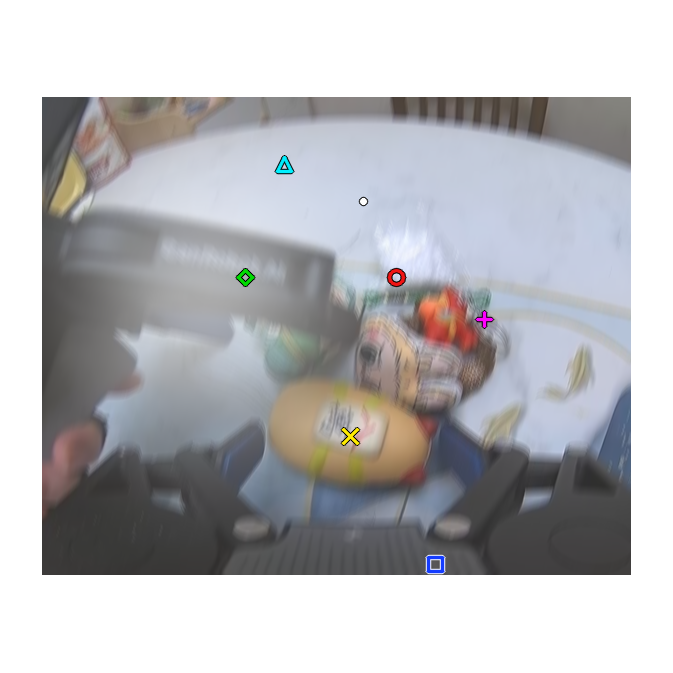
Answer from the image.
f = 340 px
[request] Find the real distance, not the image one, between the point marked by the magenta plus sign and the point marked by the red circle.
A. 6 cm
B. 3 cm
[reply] A
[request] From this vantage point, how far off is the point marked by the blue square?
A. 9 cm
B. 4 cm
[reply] B
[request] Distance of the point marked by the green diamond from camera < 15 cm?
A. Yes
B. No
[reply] A
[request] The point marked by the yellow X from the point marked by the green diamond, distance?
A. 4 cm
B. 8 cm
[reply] B
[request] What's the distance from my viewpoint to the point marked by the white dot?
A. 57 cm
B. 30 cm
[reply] B
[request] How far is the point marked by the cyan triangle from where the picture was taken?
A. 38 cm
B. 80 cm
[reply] A
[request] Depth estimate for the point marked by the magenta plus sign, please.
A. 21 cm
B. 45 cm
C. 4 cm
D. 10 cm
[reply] A
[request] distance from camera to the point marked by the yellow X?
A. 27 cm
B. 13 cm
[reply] B
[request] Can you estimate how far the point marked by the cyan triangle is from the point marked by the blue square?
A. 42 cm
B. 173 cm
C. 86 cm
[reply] A
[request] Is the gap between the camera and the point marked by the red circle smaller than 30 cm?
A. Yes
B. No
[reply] A
